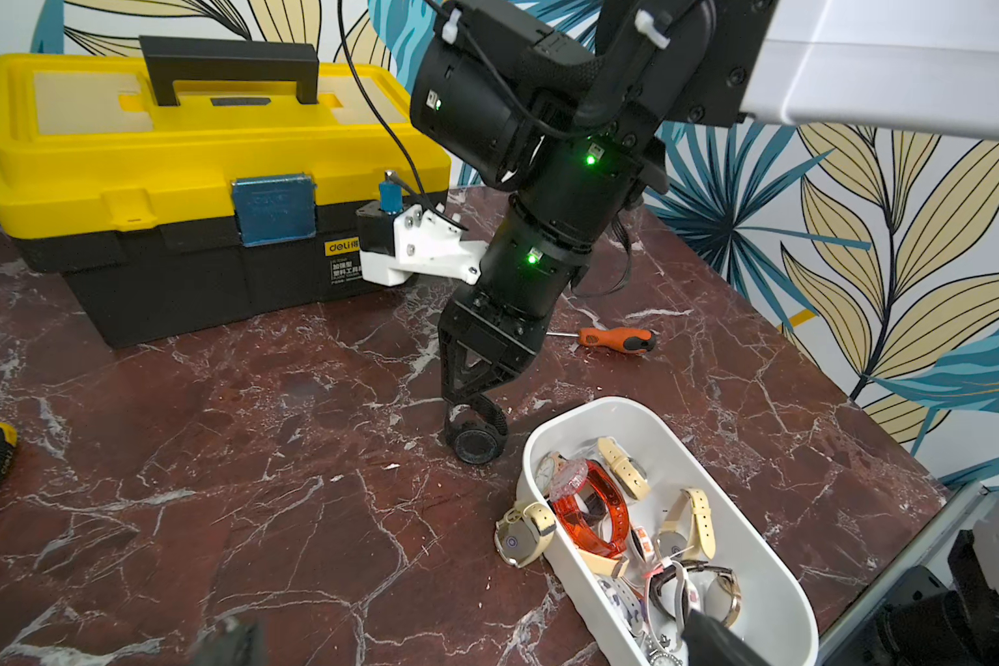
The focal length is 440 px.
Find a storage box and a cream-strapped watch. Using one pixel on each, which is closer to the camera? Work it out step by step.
Storage box: at (183, 174), depth ≈ 33.5 cm
Cream-strapped watch: at (691, 511), depth ≈ 38.5 cm
Comparison: 33.5 < 38.5
Answer: storage box
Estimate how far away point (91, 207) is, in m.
0.31
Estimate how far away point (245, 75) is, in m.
0.36
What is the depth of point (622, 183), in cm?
22.7
